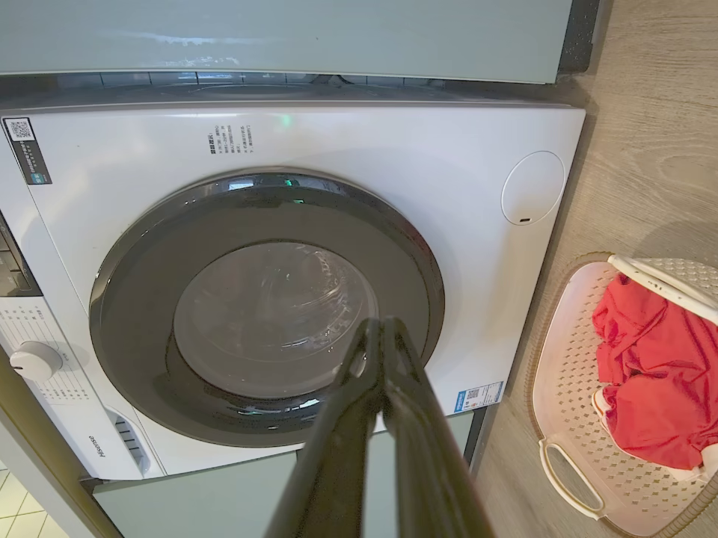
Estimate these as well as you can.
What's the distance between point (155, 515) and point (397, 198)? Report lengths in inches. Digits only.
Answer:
30.1
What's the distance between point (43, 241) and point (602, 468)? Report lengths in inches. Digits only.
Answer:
28.7
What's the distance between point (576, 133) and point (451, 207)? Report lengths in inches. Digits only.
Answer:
8.4
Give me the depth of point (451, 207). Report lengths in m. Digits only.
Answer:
0.520
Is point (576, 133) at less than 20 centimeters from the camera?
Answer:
nope
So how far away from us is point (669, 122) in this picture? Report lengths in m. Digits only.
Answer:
0.415
